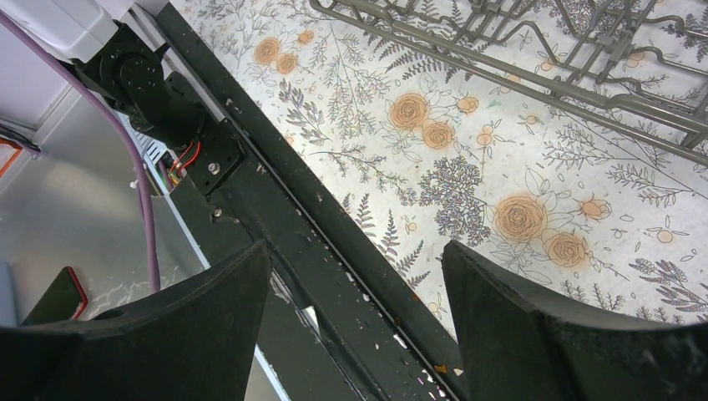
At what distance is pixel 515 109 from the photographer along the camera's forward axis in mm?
320

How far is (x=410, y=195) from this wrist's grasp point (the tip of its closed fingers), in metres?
0.20

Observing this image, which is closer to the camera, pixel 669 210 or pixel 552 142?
pixel 669 210

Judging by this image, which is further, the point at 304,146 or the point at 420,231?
the point at 304,146

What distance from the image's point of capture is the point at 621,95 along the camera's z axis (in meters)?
0.29

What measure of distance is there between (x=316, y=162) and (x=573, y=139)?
241 mm

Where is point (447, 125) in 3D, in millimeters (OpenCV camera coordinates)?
(86, -75, 341)

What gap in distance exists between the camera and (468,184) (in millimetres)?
321

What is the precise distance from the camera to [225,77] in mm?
479

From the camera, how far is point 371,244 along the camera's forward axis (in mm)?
348

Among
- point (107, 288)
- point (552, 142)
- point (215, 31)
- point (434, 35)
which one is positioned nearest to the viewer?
point (552, 142)

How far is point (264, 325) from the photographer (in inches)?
14.24

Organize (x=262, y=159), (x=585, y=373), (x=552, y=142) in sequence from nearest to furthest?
(x=585, y=373) < (x=552, y=142) < (x=262, y=159)

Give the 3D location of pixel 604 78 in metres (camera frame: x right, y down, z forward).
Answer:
(0.202, -0.103, 0.293)

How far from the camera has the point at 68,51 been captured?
1.024ft

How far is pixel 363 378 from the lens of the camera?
12.45 inches

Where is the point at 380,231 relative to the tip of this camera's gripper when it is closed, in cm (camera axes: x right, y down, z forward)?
(2.2, 0.7, 19.3)

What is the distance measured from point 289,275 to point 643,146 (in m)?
0.33

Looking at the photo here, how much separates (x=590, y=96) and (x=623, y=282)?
0.499 ft

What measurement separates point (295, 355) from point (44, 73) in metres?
0.63

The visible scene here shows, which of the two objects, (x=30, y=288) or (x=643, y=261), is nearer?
(x=643, y=261)

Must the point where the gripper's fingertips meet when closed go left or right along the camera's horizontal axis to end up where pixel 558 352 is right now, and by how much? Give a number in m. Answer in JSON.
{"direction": "right", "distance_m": 0.036}

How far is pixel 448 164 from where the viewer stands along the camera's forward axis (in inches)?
13.08

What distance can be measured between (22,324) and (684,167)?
786mm

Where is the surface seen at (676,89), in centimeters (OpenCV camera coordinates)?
(24.7, -8.9, 27.7)

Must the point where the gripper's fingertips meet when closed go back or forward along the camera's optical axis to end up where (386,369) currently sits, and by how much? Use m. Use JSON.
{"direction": "forward", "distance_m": 0.161}

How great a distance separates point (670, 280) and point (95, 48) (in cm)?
50.5
